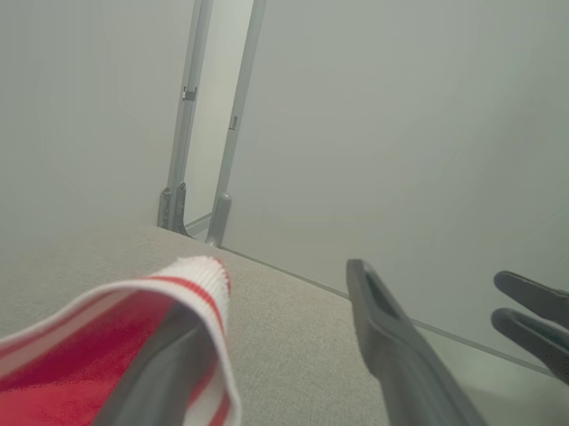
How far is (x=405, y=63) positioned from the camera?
76.8cm

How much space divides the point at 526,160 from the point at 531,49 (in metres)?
0.22

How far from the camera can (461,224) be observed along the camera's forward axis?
0.82 meters

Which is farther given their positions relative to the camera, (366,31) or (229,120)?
(229,120)

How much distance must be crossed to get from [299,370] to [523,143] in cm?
70.9

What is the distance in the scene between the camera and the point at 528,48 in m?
0.70

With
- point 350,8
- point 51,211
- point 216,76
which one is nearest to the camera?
point 51,211

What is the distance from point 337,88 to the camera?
2.743 ft

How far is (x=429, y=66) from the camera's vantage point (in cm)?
75.8

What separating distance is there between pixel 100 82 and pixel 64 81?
0.241 feet

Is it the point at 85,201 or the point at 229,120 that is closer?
the point at 85,201

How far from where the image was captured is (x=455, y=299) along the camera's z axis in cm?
87.1

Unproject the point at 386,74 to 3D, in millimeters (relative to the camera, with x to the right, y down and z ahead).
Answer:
(221, -302, 783)

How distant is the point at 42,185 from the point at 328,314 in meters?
0.54

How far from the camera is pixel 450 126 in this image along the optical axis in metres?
0.78

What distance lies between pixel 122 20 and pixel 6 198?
366 millimetres

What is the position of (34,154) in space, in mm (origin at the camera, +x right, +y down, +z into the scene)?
(-407, -96, 590)

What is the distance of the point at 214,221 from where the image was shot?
41.02 inches

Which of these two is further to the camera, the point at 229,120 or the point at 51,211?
the point at 229,120

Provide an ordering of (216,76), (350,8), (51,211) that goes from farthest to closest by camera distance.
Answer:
(216,76) → (350,8) → (51,211)

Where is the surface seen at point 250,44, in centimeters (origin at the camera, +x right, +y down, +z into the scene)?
(-8.3, -41.3, 88.9)

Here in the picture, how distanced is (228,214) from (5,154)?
55.6 cm

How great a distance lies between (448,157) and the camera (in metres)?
0.80
